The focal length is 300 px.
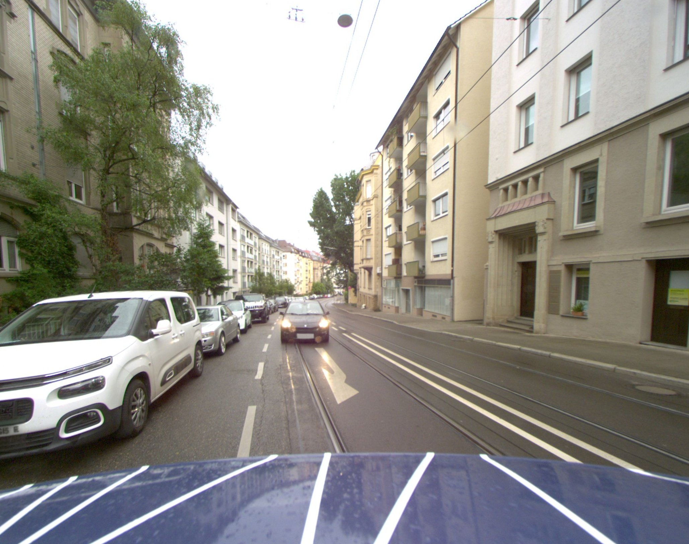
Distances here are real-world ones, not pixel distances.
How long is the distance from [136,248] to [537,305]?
62.4ft

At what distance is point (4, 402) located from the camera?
2375mm

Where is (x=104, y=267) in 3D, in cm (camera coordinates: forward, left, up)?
(1226, 1006, 16)

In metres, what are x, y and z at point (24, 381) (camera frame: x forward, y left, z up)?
(2.56, 2.95, -1.01)

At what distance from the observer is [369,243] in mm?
36839

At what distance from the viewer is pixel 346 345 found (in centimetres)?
1031

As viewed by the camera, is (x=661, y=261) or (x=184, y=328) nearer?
(x=184, y=328)

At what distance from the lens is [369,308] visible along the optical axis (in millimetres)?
38673

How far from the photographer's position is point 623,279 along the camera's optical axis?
896cm

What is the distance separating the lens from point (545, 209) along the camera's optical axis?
1137 centimetres

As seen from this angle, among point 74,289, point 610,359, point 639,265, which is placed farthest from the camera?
point 74,289

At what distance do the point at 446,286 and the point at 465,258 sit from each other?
2.01m

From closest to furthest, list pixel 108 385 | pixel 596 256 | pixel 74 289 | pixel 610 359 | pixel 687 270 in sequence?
pixel 108 385 → pixel 610 359 → pixel 687 270 → pixel 596 256 → pixel 74 289

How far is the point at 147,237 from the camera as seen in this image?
1731cm

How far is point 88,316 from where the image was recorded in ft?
12.8

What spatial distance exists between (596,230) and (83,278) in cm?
1990

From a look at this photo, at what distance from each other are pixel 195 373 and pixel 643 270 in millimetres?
11367

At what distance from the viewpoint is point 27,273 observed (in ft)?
33.8

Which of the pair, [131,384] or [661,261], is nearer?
[131,384]

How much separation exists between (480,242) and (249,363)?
48.4 feet

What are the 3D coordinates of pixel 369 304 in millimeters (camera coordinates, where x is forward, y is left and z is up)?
(39158, -3068, -4325)

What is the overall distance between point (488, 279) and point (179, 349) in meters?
13.3

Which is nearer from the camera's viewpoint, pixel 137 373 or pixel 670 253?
pixel 137 373
